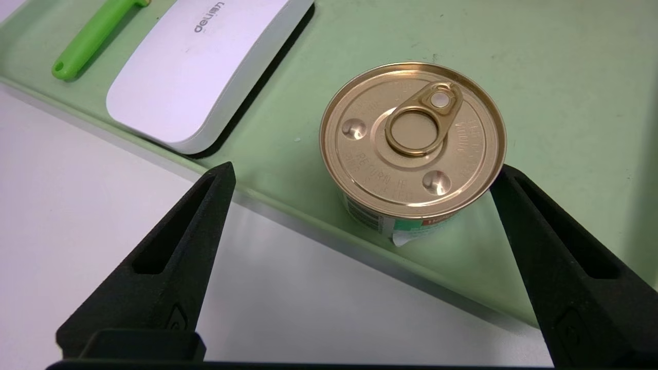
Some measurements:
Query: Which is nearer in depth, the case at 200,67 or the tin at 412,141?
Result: tin
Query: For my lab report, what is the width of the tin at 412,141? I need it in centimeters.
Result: 6.2
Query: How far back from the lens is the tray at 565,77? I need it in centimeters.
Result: 16.5
